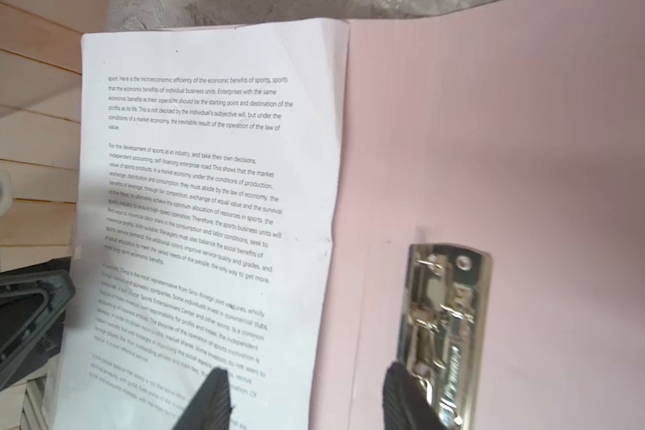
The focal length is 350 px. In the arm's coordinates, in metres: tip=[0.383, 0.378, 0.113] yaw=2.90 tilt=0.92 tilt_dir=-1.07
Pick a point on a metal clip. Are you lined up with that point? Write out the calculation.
Metal clip: at (448, 271)
Where the gripper would land if it went straight down: (429, 326)
Gap right in the picture ≈ 0.010 m
Gap up in the picture ≈ 0.024 m
Picture right, in the arm's axes = (cos(yaw), sin(yaw)) = (cos(2.90), sin(2.90)) = (-0.971, 0.239)
Picture up, in the arm's axes = (-sin(yaw), cos(yaw)) = (-0.239, -0.971)
Move = gap right * picture right + gap up * picture up = 0.010 * (-0.971, 0.239) + 0.024 * (-0.239, -0.971) = (-0.015, -0.021) m
Goal = tip + move = (0.383, 0.378) + (-0.015, -0.021) = (0.368, 0.357) m
Distance to move = sqrt((-0.015)^2 + (-0.021)^2) = 0.026 m
Lined up (within 0.02 m)? 0.026 >= 0.02, so no
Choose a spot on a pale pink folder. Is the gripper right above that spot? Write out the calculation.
Pale pink folder: at (590, 130)
Where the gripper would land if it went straight down: (429, 326)
Gap right in the picture ≈ 0.065 m
Gap up in the picture ≈ 0.075 m
Picture right, in the arm's axes = (cos(yaw), sin(yaw)) = (cos(2.90), sin(2.90)) = (-0.971, 0.239)
Picture up, in the arm's axes = (-sin(yaw), cos(yaw)) = (-0.239, -0.971)
Move = gap right * picture right + gap up * picture up = 0.065 * (-0.971, 0.239) + 0.075 * (-0.239, -0.971) = (-0.081, -0.057) m
Goal = tip + move = (0.383, 0.378) + (-0.081, -0.057) = (0.302, 0.321) m
Distance to move = sqrt((-0.081)^2 + (-0.057)^2) = 0.099 m
Lined up (within 0.02 m)? 0.099 >= 0.02, so no
